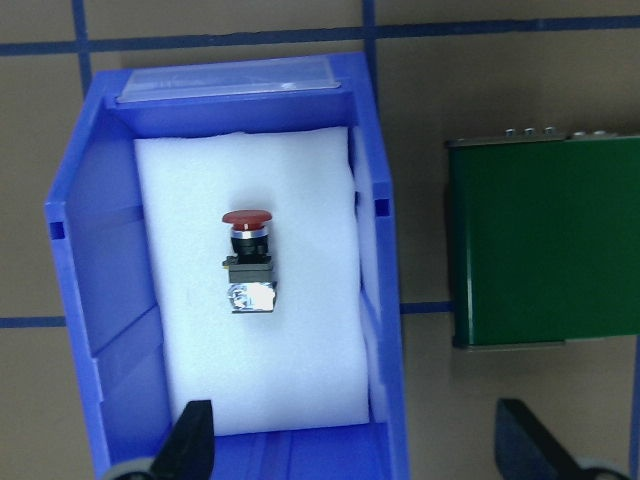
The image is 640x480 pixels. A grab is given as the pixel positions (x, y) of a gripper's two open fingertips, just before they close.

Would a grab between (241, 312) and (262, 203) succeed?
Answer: No

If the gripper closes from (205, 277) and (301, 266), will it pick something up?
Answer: Yes

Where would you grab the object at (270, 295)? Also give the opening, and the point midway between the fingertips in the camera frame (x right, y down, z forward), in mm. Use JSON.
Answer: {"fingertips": [[215, 260], [288, 259]], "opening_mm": 59, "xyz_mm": [-57, 14, 372]}

